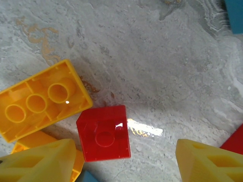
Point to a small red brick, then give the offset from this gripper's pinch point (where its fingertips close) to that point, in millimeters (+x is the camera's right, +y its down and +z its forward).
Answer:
[105,132], offset (-13, -8, 3)

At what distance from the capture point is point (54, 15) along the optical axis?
97 millimetres

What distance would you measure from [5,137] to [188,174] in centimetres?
11.3

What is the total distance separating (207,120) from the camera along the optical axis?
0.119 m

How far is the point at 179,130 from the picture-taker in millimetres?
121

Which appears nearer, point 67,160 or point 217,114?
point 67,160

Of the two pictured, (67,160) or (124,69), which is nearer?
(67,160)

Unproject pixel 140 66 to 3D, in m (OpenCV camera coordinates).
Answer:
(0.012, -0.018, 0.106)

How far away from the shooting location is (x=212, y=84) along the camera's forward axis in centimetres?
11.1

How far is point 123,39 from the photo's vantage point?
101 mm

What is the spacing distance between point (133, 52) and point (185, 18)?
0.040 m

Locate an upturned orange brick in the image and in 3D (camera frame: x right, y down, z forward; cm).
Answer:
(40,100), at (-5.3, 0.6, 9.4)

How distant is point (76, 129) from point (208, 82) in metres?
0.109

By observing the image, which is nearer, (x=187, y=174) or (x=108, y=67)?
(x=187, y=174)

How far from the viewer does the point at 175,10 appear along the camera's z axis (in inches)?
3.79

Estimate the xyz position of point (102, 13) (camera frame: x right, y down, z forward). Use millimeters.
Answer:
(-14, -51, 97)

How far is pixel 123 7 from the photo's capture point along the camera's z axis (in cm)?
9.6

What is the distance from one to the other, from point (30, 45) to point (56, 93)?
0.136 ft

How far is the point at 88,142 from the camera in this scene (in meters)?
0.097
